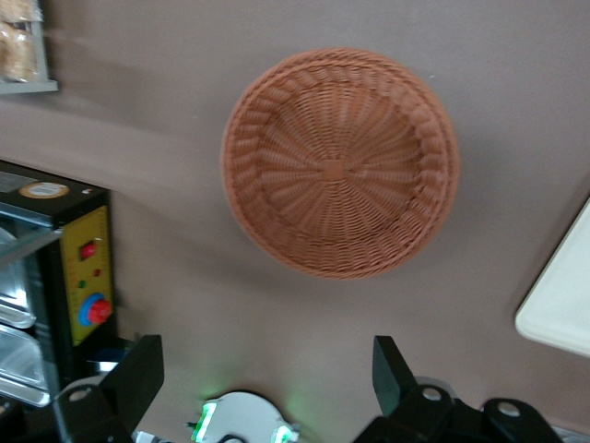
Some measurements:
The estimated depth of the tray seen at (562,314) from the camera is 51 cm.
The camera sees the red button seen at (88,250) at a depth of 57 cm.
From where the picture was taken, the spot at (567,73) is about 39 cm away.
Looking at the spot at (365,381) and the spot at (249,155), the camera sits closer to the spot at (249,155).
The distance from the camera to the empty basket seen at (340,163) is 48 cm.
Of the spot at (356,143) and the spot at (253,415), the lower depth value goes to the spot at (356,143).
